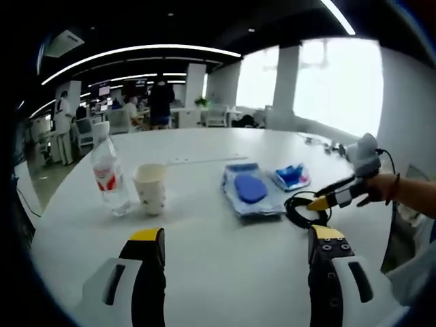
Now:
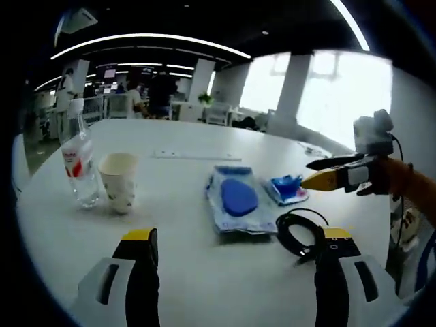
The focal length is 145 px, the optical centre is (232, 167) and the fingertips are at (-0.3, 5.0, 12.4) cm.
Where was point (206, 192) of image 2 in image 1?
[223, 187]
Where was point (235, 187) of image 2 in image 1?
[246, 181]
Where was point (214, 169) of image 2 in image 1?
[226, 168]
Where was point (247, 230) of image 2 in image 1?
[262, 212]
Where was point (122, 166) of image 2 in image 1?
[156, 174]
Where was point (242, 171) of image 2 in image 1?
[249, 167]
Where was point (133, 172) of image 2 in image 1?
[164, 177]
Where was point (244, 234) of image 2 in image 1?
[260, 215]
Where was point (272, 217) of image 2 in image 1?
[280, 201]
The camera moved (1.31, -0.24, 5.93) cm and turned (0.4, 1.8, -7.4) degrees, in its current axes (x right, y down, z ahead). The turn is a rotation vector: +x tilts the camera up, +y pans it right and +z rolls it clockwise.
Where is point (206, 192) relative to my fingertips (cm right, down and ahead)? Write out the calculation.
Match in image 1: (223, 187)
Lens distortion: small
Without the rotation = (223, 187) rotated by (-0.4, -1.8, 7.4) degrees = (216, 186)
Parallax in x = 216 - 206 = 10 px
Pixels from centre = 216 - 232 = -16 px
Depth = (focal length * move right - pixels from centre * move ahead) / parallax = (145 * 1.31 - (-16) * 5.93) / 10 = (189.95 - (-94.88)) / 10 = 284.83 / 10 = 28.5 cm
Right of the camera = (x - centre x) * depth / focal length = (206 - 232) * 28.5 / 145 = -5.1 cm
Down from the camera = (y - centre y) * depth / focal length = (192 - 167) * 28.5 / 145 = 4.9 cm
From the fingertips = (right, down, depth) - fingertips = (-5.1, 4.9, 28.5) - (-0.3, 5.0, 12.4) = (-4.8, -0.1, 16.1) cm
Would closing now pinch that exact spot? no
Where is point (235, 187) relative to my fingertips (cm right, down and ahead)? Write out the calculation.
Match in image 1: (246, 181)
Lens distortion: small
Without the rotation = (246, 181) rotated by (-0.4, -1.8, 7.4) degrees = (239, 183)
Parallax in x = 239 - 235 = 4 px, too small to triangulate
Depth by eye ≈ 31.1 cm
Right of the camera = (x - centre x) * depth / focal length = (235 - 232) * 31.1 / 145 = 0.6 cm
Down from the camera = (y - centre y) * depth / focal length = (187 - 167) * 31.1 / 145 = 4.3 cm
From the fingertips = (right, down, depth) - fingertips = (0.6, 4.3, 31.1) - (-0.3, 5.0, 12.4) = (0.9, -0.7, 18.7) cm
Would closing now pinch that exact spot? no
